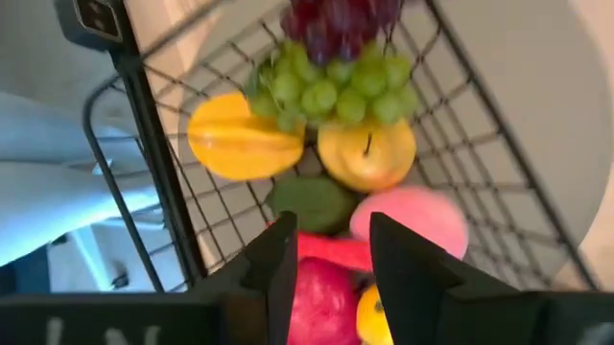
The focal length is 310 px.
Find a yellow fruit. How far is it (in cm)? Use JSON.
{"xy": [240, 144], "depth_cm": 23.3}
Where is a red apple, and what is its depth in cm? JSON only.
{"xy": [321, 302], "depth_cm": 20.7}
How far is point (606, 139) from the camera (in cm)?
22.0
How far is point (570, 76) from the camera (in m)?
0.23
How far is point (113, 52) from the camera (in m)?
0.33
